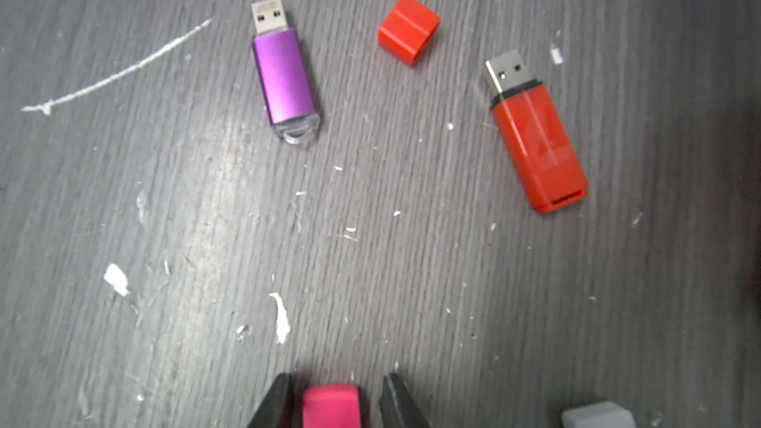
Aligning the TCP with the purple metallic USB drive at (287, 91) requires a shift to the left.
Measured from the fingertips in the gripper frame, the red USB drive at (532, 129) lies 2.4 in to the right, 2.8 in up and 1.4 in forward.
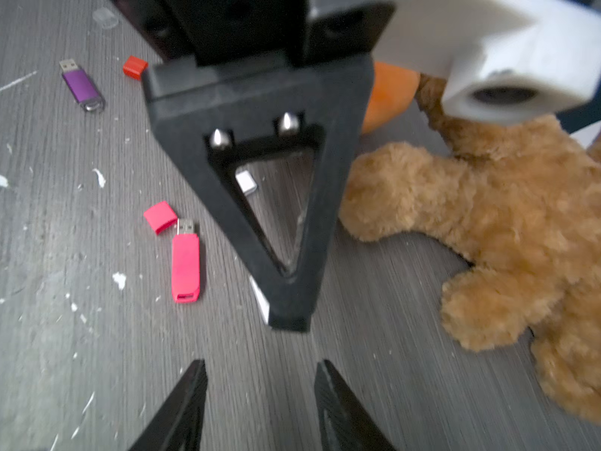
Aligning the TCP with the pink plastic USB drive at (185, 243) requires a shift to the left.
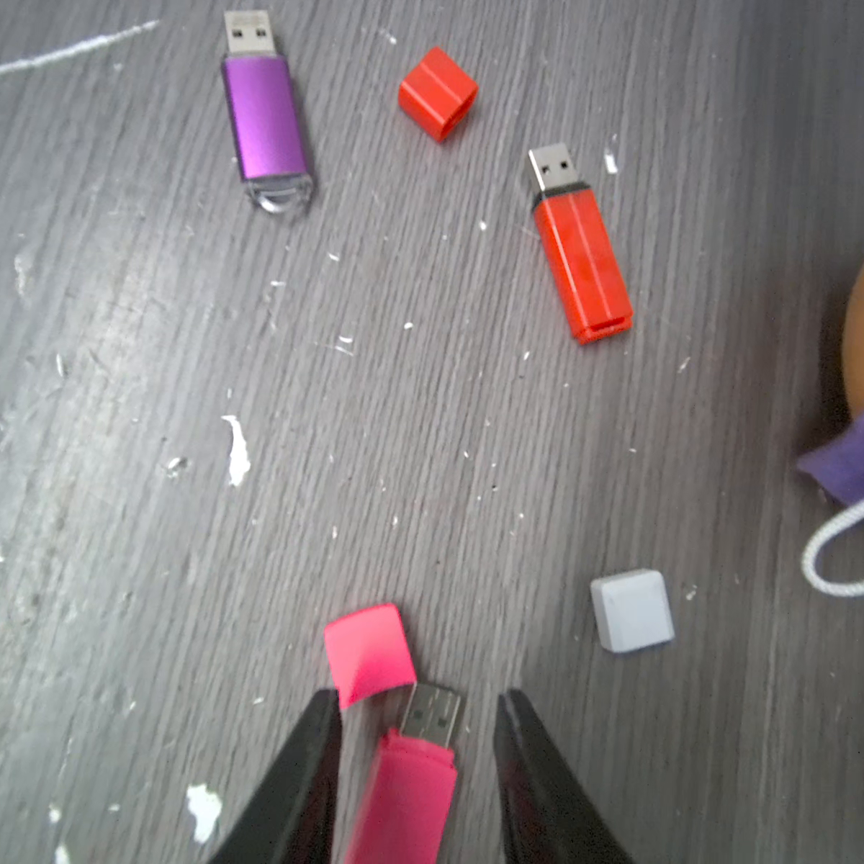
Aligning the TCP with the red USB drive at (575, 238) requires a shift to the right.
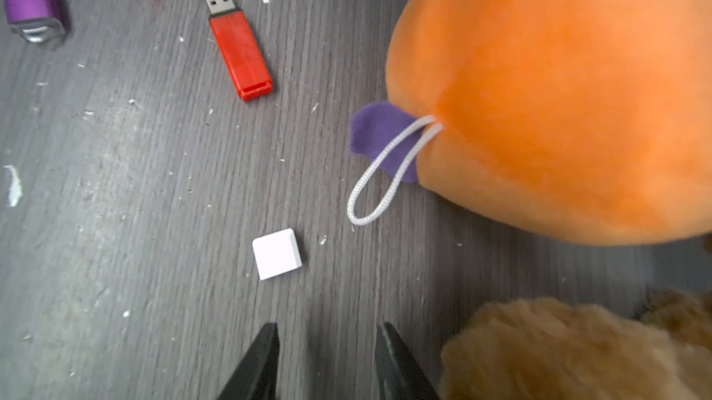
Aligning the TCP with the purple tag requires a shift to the right.
